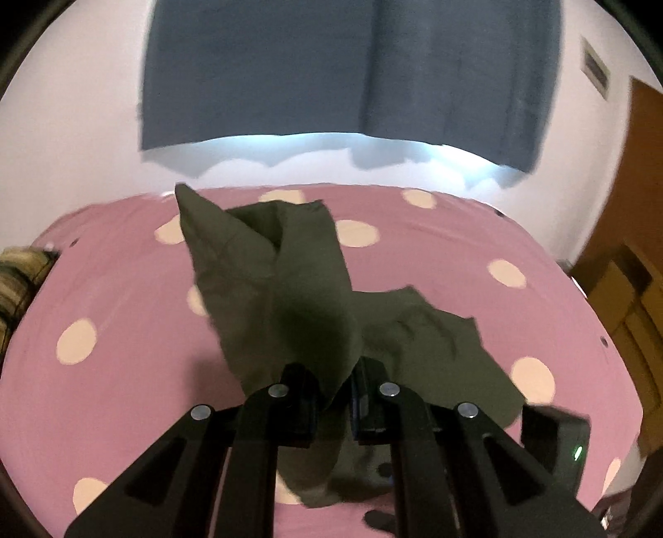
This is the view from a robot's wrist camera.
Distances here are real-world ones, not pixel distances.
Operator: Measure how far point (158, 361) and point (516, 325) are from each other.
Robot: 61 cm
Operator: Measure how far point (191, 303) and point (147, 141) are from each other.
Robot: 71 cm
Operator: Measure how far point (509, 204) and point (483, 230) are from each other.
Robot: 72 cm
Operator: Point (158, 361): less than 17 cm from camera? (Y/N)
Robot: N
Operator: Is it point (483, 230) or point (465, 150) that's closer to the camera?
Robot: point (483, 230)
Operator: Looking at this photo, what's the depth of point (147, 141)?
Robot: 62 cm
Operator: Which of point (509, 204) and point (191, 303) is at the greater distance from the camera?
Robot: point (509, 204)
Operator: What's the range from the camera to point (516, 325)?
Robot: 40 cm
